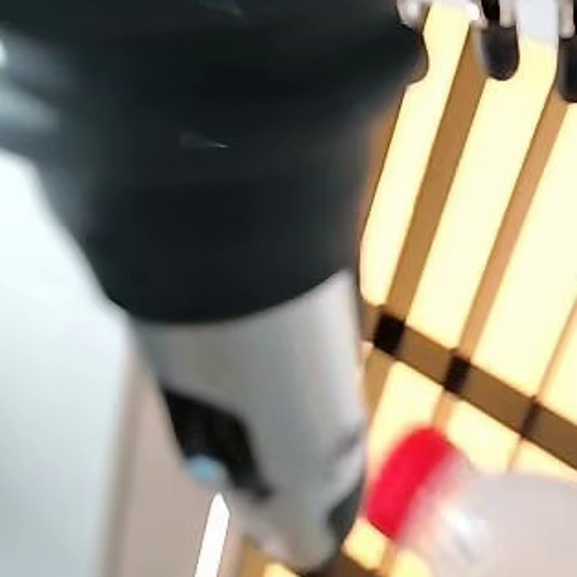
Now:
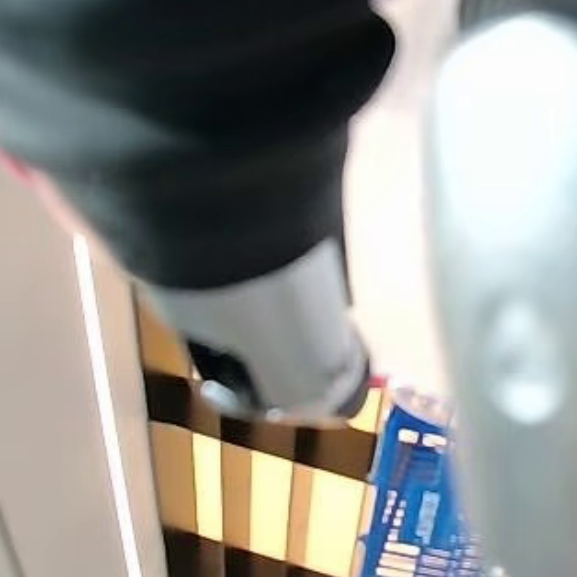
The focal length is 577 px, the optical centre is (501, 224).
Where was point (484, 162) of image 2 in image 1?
out of view
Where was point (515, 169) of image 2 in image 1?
out of view
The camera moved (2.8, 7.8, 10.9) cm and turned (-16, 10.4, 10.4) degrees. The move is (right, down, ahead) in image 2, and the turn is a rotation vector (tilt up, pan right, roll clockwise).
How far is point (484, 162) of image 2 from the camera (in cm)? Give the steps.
In image 1: out of view, so can't triangulate
Estimated depth ~ 5.8 cm
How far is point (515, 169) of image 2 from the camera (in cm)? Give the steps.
In image 1: out of view, so can't triangulate
Estimated depth ~ 5.6 cm
